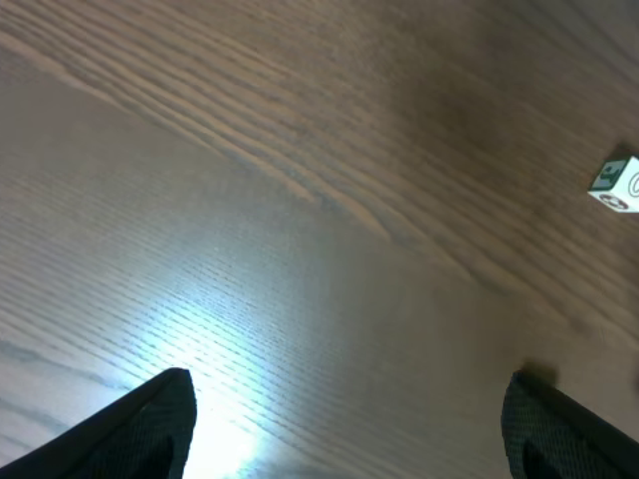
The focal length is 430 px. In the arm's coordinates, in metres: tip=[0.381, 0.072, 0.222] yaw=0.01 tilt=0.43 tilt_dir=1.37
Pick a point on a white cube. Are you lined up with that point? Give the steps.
White cube: pixel (627, 184)
Where the gripper would land: (314, 273)
Offset right in the picture ≈ 0.225 m
Offset up in the picture ≈ 0.068 m
Picture right, in the arm's axes = (cos(yaw), sin(yaw)) = (cos(0.01), sin(0.01)) = (1.000, 0.010)
Picture up, in the arm's axes = (-sin(yaw), cos(yaw)) = (-0.010, 1.000)
Move = offset right × picture right + offset up × picture up = 0.225 × (1.000, 0.010) + 0.068 × (-0.010, 1.000) = (0.224, 0.070) m
New position = tip + move = (0.381, 0.072) + (0.224, 0.070) = (0.605, 0.142) m
Distance to move = √(0.224² + 0.070²) = 0.235 m
Lined up (within 0.02 m)? 0.235 ≥ 0.02, so no
